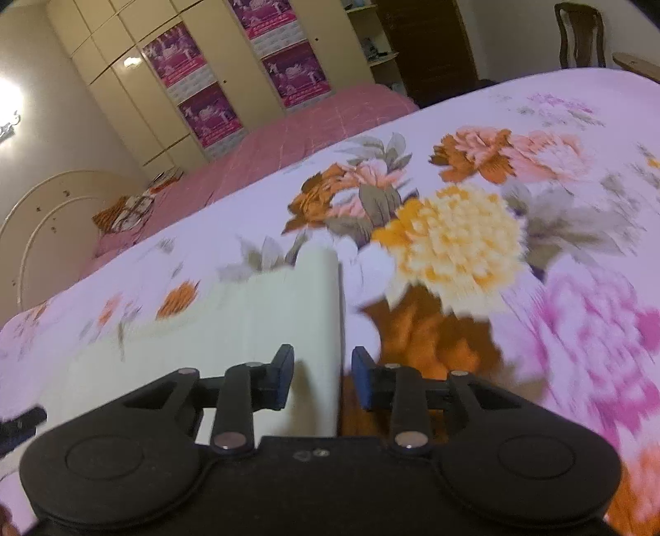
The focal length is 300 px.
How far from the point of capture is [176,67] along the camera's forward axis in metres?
1.73

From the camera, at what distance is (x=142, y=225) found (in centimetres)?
160.7

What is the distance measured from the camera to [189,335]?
25.1 cm

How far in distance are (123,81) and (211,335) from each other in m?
2.67

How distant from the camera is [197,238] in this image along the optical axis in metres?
0.38

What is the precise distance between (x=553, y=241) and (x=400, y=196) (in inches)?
5.45

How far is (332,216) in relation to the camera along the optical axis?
0.921ft

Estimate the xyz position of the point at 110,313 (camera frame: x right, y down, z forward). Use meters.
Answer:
(-0.299, 0.047, 0.359)

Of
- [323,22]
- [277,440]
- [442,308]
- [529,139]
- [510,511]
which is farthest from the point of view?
[323,22]

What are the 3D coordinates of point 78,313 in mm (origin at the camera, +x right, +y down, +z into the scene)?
(-435, 58, 421)

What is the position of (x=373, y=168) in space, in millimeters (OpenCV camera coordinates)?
(54, -119, 308)

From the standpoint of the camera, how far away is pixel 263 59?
1813mm

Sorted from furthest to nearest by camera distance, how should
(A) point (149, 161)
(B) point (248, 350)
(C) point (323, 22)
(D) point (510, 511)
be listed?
(A) point (149, 161), (C) point (323, 22), (B) point (248, 350), (D) point (510, 511)

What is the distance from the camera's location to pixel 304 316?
0.666 feet

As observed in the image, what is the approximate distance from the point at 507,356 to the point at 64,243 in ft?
6.50

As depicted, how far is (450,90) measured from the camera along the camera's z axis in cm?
231.7

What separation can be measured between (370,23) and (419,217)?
2.77 m

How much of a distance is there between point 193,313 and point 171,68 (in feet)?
8.00

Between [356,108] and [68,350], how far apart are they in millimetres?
1458

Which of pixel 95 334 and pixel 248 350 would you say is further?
pixel 95 334

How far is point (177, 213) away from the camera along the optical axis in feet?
4.71

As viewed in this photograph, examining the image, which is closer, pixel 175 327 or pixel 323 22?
pixel 175 327

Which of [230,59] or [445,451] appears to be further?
[230,59]
